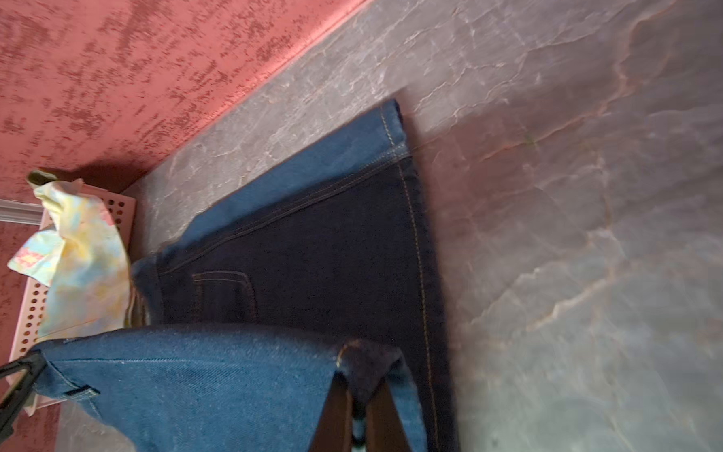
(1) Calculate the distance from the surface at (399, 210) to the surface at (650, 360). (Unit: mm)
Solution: 151 mm
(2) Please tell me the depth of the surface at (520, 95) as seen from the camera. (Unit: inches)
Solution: 7.2 in
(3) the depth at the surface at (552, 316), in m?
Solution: 0.161 m
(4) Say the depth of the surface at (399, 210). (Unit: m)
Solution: 0.211 m
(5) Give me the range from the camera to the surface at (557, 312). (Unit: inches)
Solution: 6.3 in
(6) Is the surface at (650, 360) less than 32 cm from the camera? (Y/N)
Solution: Y
